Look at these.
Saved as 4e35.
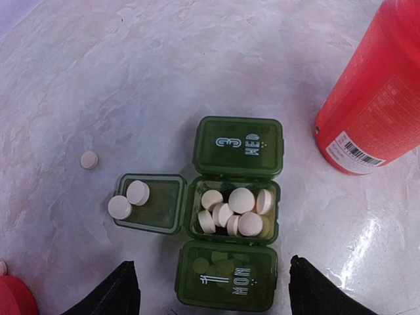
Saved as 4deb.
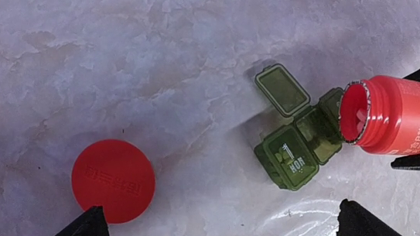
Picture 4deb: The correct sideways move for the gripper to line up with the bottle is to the right.
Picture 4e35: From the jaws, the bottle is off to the right as seen in the photo.
